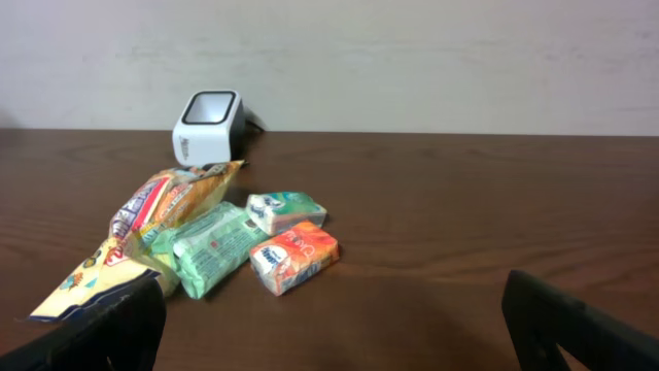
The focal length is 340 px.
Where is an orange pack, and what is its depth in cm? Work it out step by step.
Location: (296, 257)
Endpoints: (259, 275), (331, 236)
Span in pixels = √((331 - 259)² + (275 - 236)²) = 82 px
Physical span ≈ 7.6 cm
Distance from the camera = focal length · physical span / span in pixels = 340 · 7.6 / 82 = 31.5 cm
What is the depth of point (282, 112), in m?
0.609
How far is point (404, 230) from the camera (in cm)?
36.9
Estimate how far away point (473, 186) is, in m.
0.441
